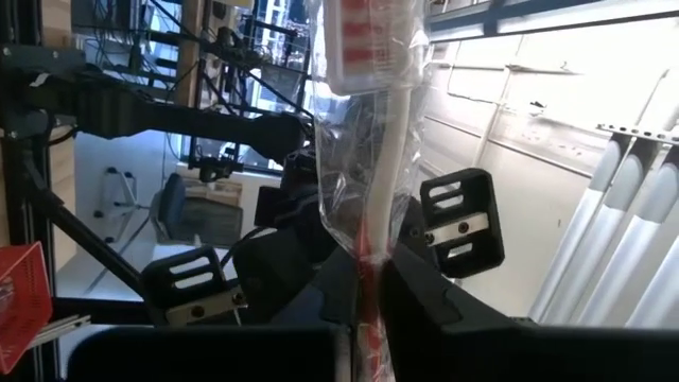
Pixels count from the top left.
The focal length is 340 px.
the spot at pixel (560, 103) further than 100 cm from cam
Yes
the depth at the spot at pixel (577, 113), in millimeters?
2161 mm
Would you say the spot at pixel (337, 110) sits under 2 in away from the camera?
No
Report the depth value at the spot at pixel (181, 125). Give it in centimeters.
51.8 cm
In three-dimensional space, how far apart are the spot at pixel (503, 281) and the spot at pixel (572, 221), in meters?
1.028 m
